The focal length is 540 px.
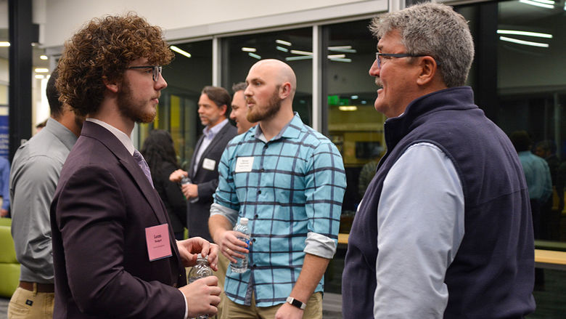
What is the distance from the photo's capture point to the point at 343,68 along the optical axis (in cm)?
568

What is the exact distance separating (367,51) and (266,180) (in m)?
3.23

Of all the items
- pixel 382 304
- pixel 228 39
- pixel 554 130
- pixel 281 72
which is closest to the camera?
pixel 382 304

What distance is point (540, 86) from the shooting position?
483 centimetres

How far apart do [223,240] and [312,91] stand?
3.43 metres

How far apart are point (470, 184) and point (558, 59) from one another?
4.03 meters

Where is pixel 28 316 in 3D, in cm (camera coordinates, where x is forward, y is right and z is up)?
(235, -110, -68)

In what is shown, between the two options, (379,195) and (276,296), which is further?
(276,296)

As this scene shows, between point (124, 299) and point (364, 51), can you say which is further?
point (364, 51)

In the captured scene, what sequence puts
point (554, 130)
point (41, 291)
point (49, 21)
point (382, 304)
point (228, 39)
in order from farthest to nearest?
point (49, 21) > point (228, 39) > point (554, 130) > point (41, 291) > point (382, 304)

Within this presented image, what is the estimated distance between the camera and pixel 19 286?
8.16 feet

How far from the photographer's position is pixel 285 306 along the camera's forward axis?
2391 mm

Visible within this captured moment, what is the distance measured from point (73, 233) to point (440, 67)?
1.07 metres

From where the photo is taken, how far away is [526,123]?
488 cm

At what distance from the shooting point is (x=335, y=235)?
8.25 feet

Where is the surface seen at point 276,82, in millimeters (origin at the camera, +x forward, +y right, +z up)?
(2836, -36, 402)

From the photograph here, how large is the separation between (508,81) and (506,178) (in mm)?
3995

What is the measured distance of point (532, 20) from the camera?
15.8ft

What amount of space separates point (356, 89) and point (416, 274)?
14.8 ft

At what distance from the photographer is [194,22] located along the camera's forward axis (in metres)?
6.46

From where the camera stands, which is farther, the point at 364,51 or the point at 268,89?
the point at 364,51

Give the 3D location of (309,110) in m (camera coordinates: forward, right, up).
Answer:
(5.84, 0.28, 0.53)

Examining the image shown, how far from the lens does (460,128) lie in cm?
138
